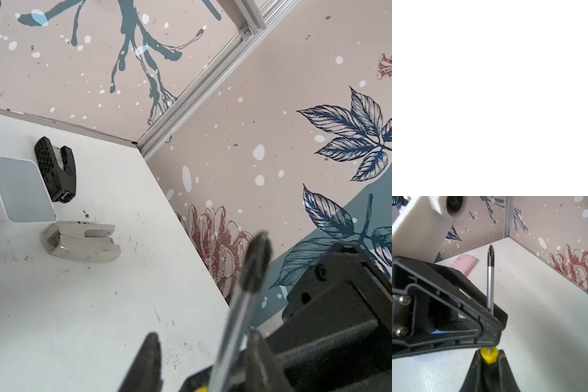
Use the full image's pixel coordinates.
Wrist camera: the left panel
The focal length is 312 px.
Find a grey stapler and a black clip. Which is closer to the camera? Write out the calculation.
Grey stapler: at (81, 240), depth ≈ 42.2 cm
Black clip: at (57, 170), depth ≈ 46.9 cm
Compare the depths: 42.2 < 46.9
Closer to the camera: grey stapler
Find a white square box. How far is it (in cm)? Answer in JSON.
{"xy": [20, 189], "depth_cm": 40.5}
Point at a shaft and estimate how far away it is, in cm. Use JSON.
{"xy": [239, 312], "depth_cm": 6.6}
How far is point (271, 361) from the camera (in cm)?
7.9
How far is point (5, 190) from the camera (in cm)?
38.6
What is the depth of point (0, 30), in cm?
46.2
